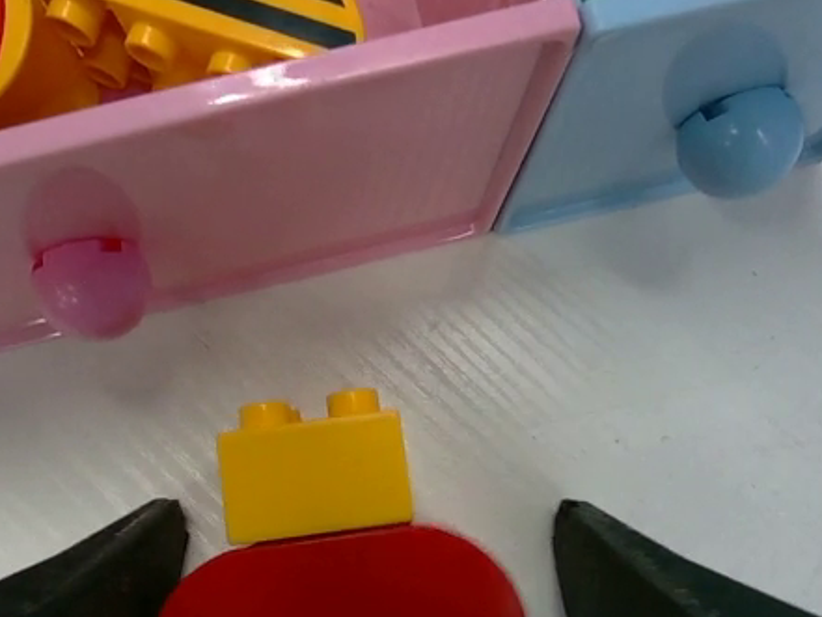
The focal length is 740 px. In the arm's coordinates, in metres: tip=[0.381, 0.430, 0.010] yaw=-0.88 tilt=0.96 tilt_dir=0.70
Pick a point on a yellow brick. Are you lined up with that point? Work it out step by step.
Yellow brick: at (330, 474)
Where the gripper would land if lowered vertically: (364, 517)
Offset right in the image ~ -0.005 m
Offset up in the image ~ 0.008 m
Image right, in the arm's axes = (cos(yaw), sin(yaw)) = (cos(-0.88), sin(-0.88)) = (0.637, -0.771)
Image up, in the arm's axes = (-sin(yaw), cos(yaw)) = (0.771, 0.637)
Move = offset right * image right + offset up * image up = -0.005 * (0.637, -0.771) + 0.008 * (0.771, 0.637) = (0.003, 0.009) m
New position = tip + move = (0.381, 0.430) + (0.003, 0.009) = (0.384, 0.439) m
Length of the move = sqrt(0.003**2 + 0.009**2) = 0.009 m
Lined up (within 0.02 m)? 0.009 < 0.02, so yes
